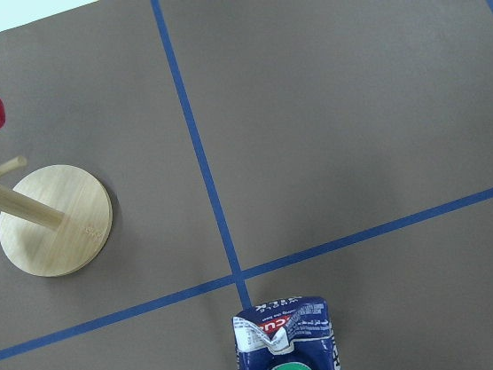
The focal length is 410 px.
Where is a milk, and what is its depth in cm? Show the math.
Position in the image: (290, 351)
Opposite edges: (238, 367), (339, 359)
Size in pixels = sqrt((339 - 238)^2 + (367 - 359)^2) = 101 px
Physical size ≈ 6.1 cm
Depth = focal length * physical size / size in pixels = 410 * 6.1 / 101 = 24.8 cm
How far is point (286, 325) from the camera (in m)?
0.241
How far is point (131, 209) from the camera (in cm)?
47.2
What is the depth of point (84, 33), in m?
0.528
